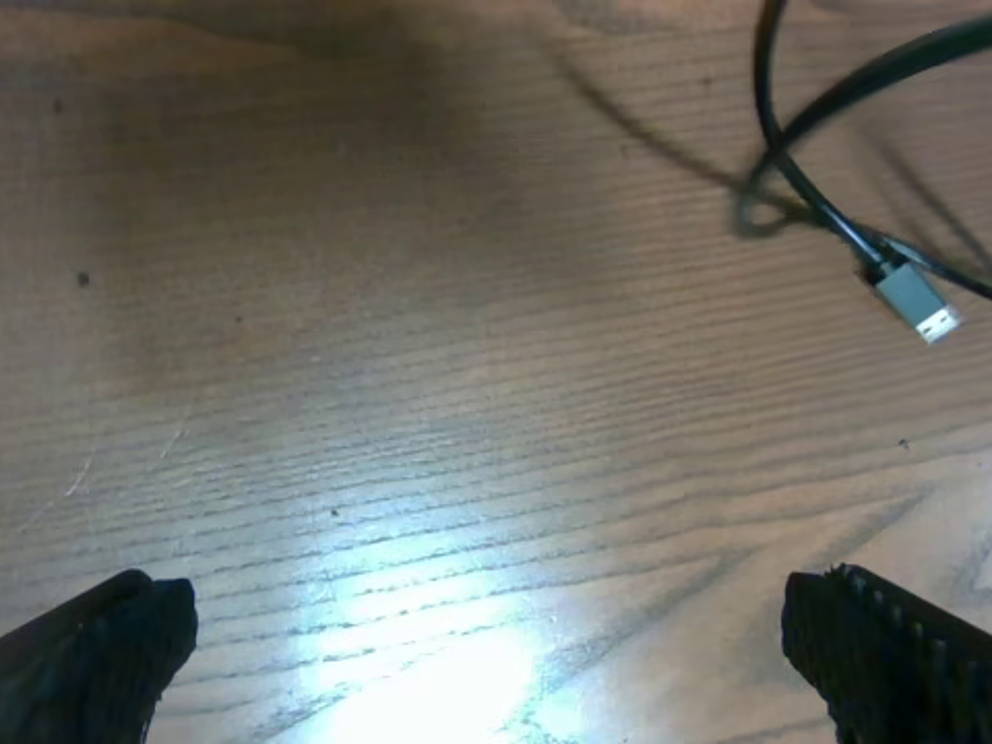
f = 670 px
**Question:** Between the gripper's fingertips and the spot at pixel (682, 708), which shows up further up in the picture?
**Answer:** the gripper's fingertips

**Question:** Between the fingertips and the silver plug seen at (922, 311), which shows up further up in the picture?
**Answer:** the silver plug seen at (922, 311)

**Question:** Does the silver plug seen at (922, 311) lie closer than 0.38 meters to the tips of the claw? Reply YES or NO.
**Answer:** YES

